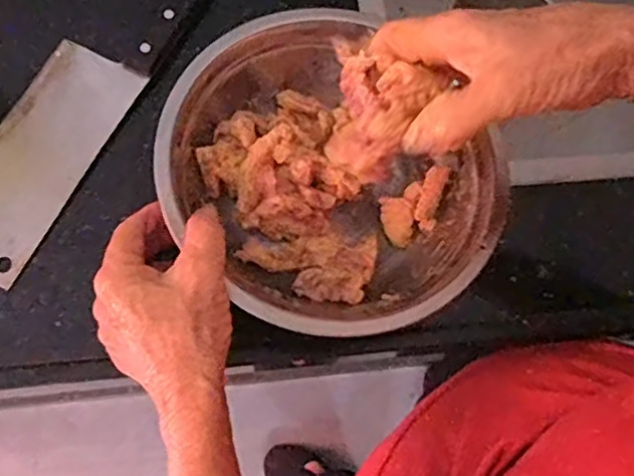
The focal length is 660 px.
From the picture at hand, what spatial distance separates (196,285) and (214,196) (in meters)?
0.101

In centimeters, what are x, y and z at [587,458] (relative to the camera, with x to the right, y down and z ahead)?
(11.9, 9.7, 31.4)

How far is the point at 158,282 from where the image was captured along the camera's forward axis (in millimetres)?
347

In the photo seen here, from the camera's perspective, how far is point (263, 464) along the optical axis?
3.769ft

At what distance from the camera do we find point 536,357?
0.432 metres

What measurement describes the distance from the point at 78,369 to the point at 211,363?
4.42 inches

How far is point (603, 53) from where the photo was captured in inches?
11.52

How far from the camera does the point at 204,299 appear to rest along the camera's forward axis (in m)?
0.341

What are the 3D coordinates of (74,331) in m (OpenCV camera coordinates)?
(-0.148, 0.057, 0.398)

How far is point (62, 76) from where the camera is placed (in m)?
0.441

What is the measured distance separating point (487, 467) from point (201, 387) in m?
0.167

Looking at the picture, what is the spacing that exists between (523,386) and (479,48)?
20.6cm

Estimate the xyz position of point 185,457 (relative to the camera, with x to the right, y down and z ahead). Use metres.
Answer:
(-0.061, 0.101, 0.308)

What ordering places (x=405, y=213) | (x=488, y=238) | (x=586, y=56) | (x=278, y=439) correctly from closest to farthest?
(x=586, y=56) → (x=488, y=238) → (x=405, y=213) → (x=278, y=439)

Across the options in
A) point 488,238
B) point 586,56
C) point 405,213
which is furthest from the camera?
point 405,213

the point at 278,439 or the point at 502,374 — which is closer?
the point at 502,374

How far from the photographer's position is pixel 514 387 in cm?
40.9

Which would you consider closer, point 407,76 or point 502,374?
point 407,76

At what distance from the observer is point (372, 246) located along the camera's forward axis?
0.420m

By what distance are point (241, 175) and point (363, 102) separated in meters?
0.107

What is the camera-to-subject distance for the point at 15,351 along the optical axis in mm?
389

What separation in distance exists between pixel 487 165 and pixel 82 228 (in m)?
0.260

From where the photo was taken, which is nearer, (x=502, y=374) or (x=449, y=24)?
(x=449, y=24)
